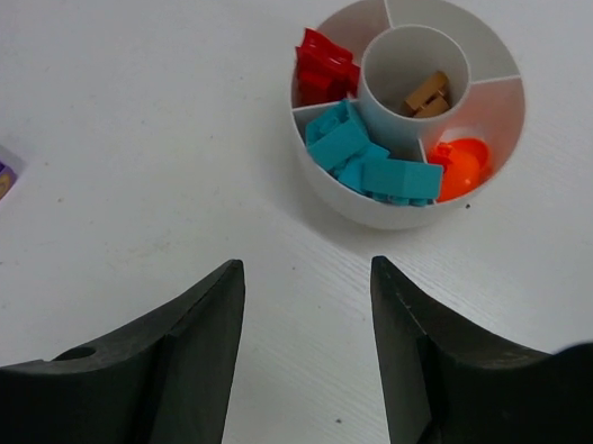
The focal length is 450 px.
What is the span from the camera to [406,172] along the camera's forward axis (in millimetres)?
233

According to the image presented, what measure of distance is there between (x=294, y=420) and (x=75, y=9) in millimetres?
398

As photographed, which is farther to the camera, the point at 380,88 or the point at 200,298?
the point at 380,88

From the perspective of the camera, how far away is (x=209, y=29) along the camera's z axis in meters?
0.395

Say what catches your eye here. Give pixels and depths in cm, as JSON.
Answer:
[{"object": "dish", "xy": [343, 199], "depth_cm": 27.9}]

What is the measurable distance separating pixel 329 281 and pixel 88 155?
0.222 meters

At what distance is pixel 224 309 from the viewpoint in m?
0.119

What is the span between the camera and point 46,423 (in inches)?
1.99

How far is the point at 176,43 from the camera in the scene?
39.3 centimetres

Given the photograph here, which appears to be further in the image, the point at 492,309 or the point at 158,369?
the point at 492,309

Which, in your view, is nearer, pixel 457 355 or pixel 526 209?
pixel 457 355

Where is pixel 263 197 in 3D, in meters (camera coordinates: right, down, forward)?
(-0.026, -0.020, 0.357)

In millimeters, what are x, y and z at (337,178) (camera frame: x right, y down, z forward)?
(24, -26, 265)

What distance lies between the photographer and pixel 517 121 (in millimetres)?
267

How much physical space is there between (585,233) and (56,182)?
42.7cm

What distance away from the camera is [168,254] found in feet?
1.152

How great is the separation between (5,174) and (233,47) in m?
0.210

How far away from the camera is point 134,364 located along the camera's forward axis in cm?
6.8
